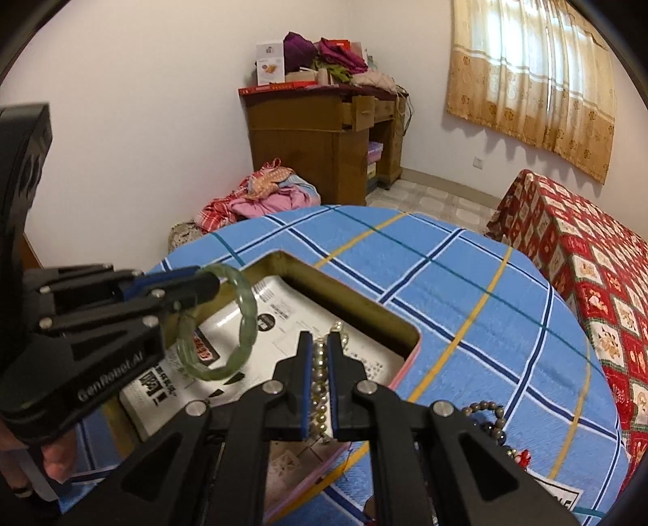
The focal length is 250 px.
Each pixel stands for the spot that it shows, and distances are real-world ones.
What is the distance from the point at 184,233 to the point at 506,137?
2.234 metres

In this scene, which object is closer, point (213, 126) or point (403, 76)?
point (213, 126)

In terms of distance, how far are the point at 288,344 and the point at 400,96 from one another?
6.276 ft

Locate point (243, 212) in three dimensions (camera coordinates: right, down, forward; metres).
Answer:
(-0.326, -0.285, 1.058)

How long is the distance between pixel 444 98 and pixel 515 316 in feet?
6.505

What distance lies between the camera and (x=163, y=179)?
0.895 metres

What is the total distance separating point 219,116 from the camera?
38.57 inches

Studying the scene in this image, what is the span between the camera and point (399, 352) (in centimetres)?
17.5

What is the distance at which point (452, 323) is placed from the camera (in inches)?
7.79

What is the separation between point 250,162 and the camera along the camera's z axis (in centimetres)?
129.2

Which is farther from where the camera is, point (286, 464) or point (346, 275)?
point (346, 275)

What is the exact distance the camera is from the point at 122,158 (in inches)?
26.93

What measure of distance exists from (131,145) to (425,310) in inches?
44.24

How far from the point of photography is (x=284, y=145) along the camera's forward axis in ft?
3.694

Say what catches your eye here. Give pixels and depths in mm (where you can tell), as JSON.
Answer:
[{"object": "dark bead bracelet", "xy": [492, 421]}, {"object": "tin", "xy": [360, 312], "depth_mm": 187}, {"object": "blue checked tablecloth", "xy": [465, 283], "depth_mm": 228}, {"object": "pearl necklace", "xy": [320, 389]}]

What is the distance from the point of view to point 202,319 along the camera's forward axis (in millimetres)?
193

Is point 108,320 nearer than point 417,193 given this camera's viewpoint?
Yes

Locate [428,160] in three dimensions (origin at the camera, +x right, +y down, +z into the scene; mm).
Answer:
(945, -979, 1784)
